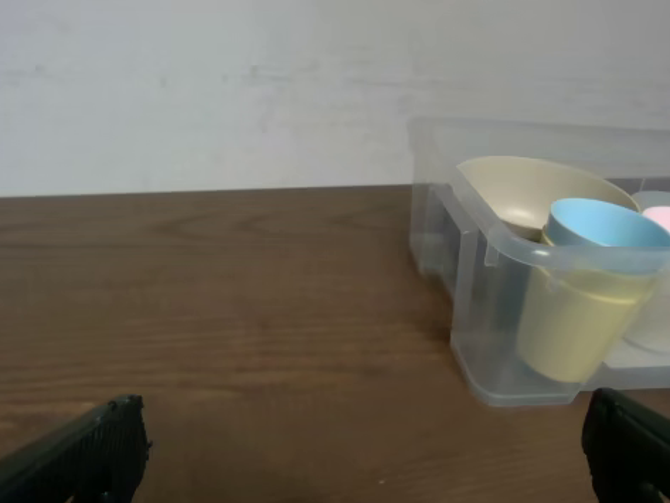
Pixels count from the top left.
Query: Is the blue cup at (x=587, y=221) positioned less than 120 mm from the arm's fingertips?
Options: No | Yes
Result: No
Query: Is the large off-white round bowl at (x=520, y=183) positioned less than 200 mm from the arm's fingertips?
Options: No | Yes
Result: No
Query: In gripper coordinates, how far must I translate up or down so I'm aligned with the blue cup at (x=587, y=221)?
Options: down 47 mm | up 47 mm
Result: down 47 mm
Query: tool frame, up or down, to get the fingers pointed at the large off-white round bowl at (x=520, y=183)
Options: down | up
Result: down
